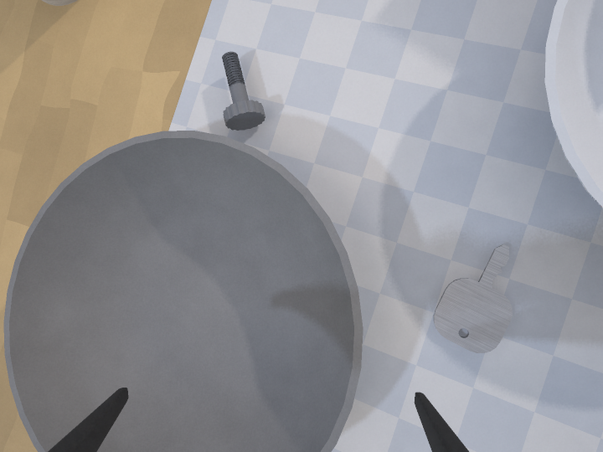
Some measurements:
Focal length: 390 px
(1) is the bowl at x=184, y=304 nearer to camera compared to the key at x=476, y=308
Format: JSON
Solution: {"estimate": false}
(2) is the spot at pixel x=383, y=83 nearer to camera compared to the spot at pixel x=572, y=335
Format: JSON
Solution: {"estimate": false}
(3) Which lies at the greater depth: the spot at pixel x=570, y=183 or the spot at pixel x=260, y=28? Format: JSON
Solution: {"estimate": "spot at pixel x=260, y=28"}
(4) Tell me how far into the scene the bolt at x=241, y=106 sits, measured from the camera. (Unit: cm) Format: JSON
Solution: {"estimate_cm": 17.6}
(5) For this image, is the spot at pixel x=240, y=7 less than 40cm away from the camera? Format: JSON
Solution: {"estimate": true}
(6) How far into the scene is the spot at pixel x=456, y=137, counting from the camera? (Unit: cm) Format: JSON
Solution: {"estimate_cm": 17.1}
